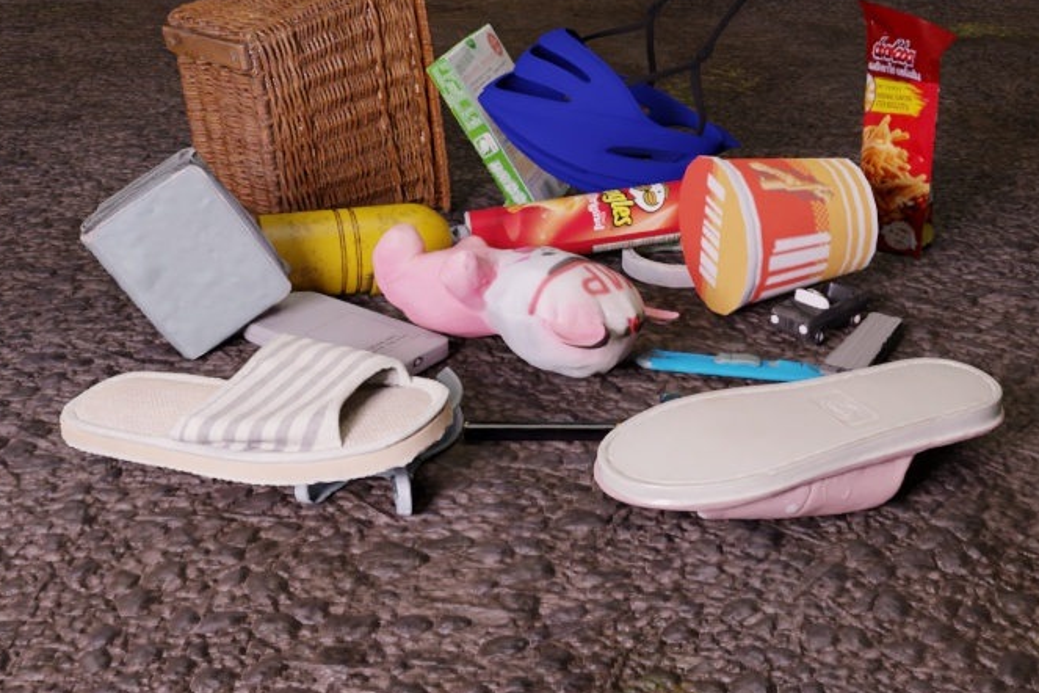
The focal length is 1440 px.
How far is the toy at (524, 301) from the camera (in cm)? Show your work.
Edges: (376, 244), (637, 337)
True size parallel to the image plane ≈ 19.9 cm
Apparent size = √((637 − 376)² + (337 − 244)²) = 277 px
Depth = focal length × true size / apparent size = 1440 × 19.9 / 277 = 103.5 cm
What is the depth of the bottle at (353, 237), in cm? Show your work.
Edges: (277, 254), (453, 240)
True size parallel to the image plane ≈ 14.1 cm
Apparent size = √((453 − 277)² + (254 − 240)²) = 177 px
Depth = focal length × true size / apparent size = 1440 × 14.1 / 177 = 114.7 cm
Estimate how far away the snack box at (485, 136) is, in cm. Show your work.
Edges: (456, 43), (548, 199)
True size parallel to the image plane ≈ 16.4 cm
Apparent size = √((548 − 456)² + (199 − 43)²) = 181 px
Depth = focal length × true size / apparent size = 1440 × 16.4 / 181 = 130.5 cm
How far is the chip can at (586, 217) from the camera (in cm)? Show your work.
Edges: (467, 231), (680, 202)
True size parallel to the image plane ≈ 18.0 cm
Apparent size = √((680 − 467)² + (231 − 202)²) = 215 px
Depth = focal length × true size / apparent size = 1440 × 18.0 / 215 = 120.6 cm
